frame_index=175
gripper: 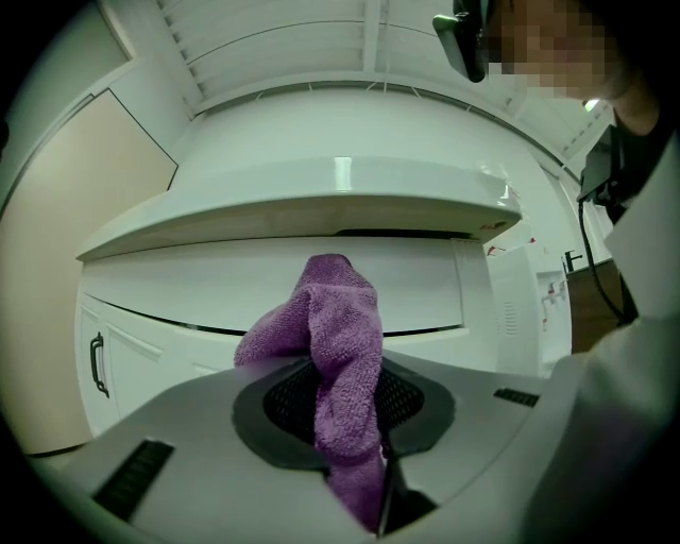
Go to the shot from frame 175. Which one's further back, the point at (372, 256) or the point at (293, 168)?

The point at (372, 256) is farther.

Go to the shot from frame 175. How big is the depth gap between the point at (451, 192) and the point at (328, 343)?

The gap is 4.1 centimetres.

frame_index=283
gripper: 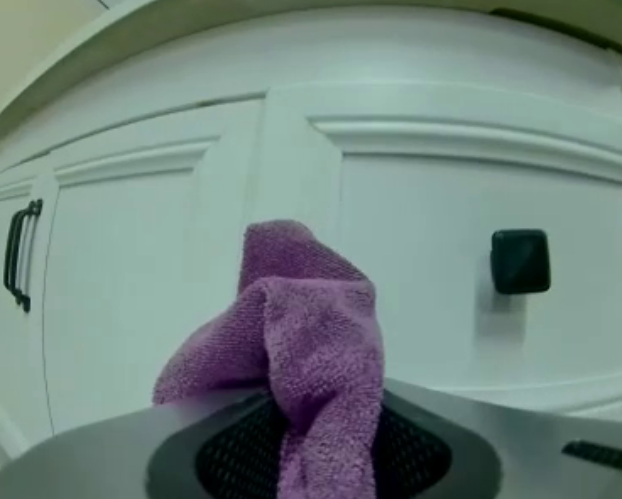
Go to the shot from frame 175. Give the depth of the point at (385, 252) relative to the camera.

Its depth is about 15.1 centimetres.

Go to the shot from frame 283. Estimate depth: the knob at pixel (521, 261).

About 9.6 centimetres from the camera.

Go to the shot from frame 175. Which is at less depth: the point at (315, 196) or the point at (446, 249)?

Going with the point at (315, 196).

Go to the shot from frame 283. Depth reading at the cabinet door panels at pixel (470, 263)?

It's 11.7 centimetres away.

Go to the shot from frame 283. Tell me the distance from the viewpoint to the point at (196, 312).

That's 14.3 centimetres.

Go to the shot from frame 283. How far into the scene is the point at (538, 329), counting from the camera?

Looks like 10.6 centimetres.

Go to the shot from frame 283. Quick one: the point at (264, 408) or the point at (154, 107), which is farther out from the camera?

That's the point at (154, 107).

